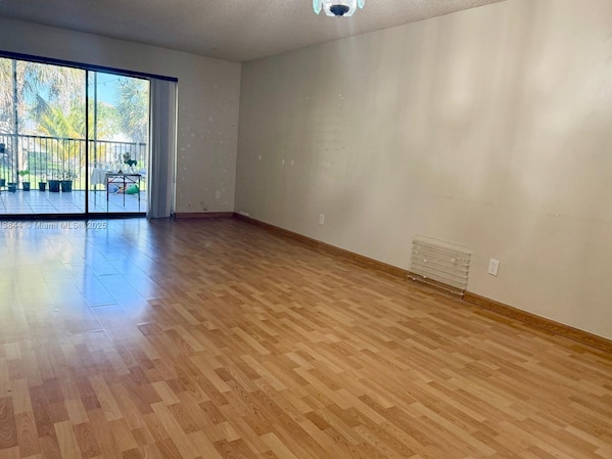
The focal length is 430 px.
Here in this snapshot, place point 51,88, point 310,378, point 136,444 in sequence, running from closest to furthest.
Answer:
point 136,444
point 310,378
point 51,88

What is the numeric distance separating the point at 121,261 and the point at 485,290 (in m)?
3.24

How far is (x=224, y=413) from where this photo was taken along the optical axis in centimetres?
184

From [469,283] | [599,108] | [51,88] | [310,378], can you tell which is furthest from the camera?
[51,88]

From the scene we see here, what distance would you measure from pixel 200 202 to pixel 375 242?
3277 millimetres

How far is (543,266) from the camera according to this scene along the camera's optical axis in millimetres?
3140

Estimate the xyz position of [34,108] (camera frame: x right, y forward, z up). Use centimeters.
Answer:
(-377, 590, 167)

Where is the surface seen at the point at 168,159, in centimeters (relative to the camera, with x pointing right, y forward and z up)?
(-203, 628, 102)

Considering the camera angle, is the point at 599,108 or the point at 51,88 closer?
the point at 599,108

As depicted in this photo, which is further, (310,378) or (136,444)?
(310,378)

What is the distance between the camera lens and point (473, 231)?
3.58 meters

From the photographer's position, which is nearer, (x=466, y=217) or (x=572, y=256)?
(x=572, y=256)

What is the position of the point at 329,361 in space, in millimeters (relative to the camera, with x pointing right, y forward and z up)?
(130, 2384, -732)

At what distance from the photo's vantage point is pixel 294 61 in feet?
18.2

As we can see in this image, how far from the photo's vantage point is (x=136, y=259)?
4.10 m

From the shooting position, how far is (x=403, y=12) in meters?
3.74

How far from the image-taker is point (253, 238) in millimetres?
5511

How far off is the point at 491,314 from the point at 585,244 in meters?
0.85

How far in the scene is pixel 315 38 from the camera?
190 inches

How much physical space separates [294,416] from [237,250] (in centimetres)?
306

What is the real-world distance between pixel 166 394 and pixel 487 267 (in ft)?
8.71

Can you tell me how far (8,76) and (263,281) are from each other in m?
4.55

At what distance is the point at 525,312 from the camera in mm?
3246
